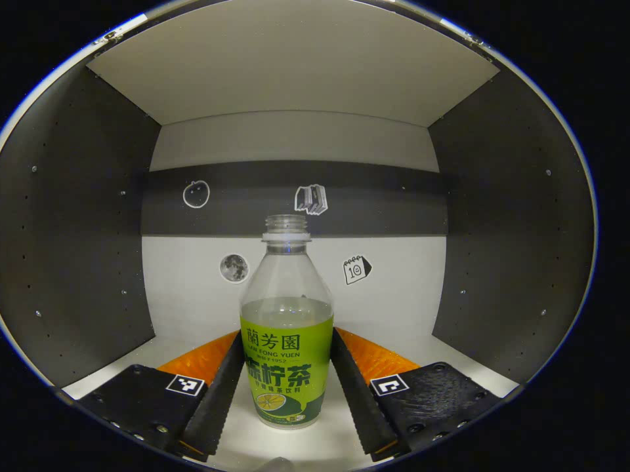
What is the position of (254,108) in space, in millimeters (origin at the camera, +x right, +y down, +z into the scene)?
(-84, -219, 251)

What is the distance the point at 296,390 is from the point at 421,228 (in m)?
0.27

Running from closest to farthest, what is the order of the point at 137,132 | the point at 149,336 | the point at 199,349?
the point at 199,349 → the point at 137,132 → the point at 149,336

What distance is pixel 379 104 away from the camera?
0.834 feet

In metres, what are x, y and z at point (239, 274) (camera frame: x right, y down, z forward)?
(-0.092, 0.054, 0.244)

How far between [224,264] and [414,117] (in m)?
0.39

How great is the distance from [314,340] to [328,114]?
31.7 cm

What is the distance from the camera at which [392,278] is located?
0.891 ft

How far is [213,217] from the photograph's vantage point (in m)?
0.24

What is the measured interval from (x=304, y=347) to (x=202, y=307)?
0.20 m

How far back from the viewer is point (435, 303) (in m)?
0.28

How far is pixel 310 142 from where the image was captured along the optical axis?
10.22 inches

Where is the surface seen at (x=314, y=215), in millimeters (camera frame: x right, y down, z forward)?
(0, -29, 257)

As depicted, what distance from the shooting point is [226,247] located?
0.792 ft

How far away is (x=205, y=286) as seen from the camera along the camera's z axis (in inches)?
9.30

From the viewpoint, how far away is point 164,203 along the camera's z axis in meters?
0.23

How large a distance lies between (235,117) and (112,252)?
0.28 meters

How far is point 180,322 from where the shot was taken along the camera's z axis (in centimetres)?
22.8

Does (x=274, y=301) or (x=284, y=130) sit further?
(x=284, y=130)

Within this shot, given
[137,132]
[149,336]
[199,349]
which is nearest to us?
[199,349]

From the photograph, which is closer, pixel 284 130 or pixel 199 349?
pixel 199 349

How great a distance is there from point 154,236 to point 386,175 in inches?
13.34

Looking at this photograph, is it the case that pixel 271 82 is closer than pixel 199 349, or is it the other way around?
pixel 199 349
